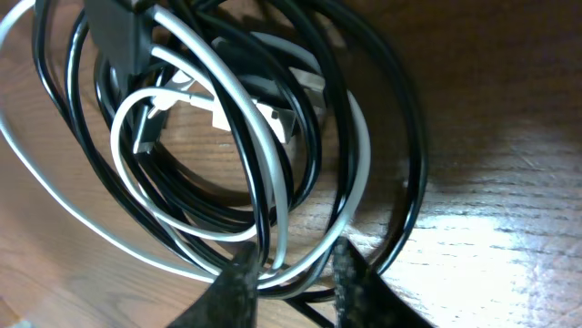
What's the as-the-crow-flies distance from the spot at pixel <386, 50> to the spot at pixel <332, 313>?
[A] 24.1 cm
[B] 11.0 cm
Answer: B
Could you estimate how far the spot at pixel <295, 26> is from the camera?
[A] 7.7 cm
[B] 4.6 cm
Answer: A
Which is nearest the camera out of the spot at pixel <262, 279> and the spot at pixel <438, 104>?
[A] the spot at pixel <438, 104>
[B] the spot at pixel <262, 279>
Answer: A
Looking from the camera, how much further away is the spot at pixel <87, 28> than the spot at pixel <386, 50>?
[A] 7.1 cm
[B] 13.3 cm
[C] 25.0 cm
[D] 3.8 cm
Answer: D
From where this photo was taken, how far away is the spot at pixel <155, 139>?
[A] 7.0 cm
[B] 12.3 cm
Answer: B
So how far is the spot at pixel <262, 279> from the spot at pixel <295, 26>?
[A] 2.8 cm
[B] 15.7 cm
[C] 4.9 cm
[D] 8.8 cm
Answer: D
